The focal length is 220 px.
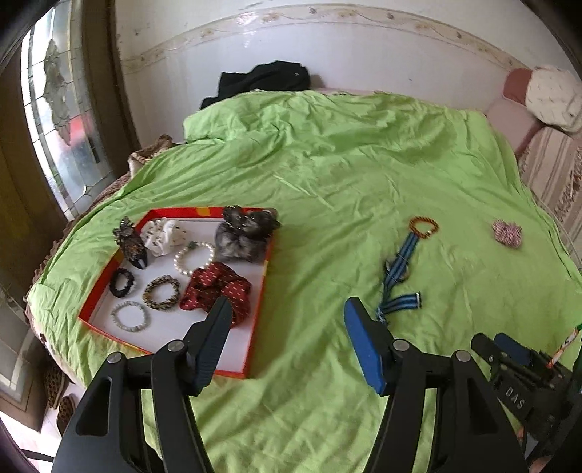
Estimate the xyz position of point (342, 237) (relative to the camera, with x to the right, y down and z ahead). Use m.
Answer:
(0.084, -0.009, 0.351)

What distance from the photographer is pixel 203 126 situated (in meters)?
0.64

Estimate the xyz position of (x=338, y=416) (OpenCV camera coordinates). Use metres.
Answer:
(0.047, 0.166, 0.163)

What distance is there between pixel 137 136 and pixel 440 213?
4.578ft

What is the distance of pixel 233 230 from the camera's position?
1.008 feet

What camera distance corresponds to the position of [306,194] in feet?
1.48

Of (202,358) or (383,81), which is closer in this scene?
(202,358)

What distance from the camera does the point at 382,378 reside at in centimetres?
6.1

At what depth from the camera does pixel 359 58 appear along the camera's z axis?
2.008 feet

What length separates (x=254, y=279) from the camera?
293 mm

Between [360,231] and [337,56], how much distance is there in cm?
75.7

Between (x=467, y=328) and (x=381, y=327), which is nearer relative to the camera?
(x=381, y=327)

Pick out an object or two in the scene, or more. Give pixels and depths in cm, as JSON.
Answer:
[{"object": "green quilt", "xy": [327, 174], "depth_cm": 49.7}, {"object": "red scrunchie", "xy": [217, 290], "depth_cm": 25.5}]

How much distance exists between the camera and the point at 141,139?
3.169 ft

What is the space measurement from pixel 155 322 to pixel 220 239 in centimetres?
15.1

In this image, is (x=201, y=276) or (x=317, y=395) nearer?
(x=317, y=395)

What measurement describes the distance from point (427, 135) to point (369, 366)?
0.66 metres

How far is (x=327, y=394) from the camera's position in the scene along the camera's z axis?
18.2 cm
